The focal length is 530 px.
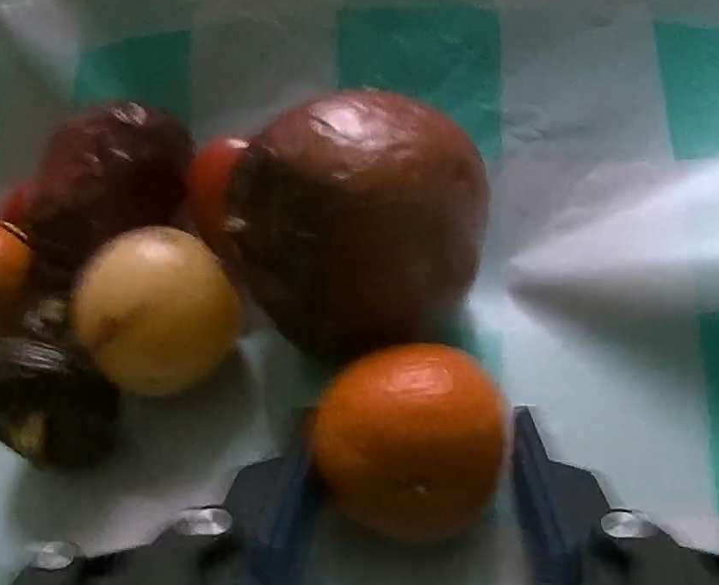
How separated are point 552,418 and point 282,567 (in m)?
0.08

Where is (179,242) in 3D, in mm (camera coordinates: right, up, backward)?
(-46, 12, -129)

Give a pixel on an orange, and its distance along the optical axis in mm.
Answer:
(412, 440), 93 mm

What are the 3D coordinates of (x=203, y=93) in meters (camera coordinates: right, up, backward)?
(-0.059, 0.073, -0.182)

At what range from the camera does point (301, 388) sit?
14.5cm

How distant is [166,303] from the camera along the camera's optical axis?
12.1cm

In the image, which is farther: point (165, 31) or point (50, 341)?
point (165, 31)

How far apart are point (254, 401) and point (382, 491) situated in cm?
5.9

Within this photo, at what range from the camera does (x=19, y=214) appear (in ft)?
0.54

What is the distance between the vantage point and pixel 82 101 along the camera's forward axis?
189 mm

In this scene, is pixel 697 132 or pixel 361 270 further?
pixel 697 132

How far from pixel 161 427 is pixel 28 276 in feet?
0.23

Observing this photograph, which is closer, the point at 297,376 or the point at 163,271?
the point at 163,271

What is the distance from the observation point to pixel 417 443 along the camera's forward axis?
93 millimetres

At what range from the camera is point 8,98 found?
0.640 feet

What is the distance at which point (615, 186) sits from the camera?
0.15 m

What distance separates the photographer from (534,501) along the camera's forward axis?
0.09 m

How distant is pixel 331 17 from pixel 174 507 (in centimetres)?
16.3
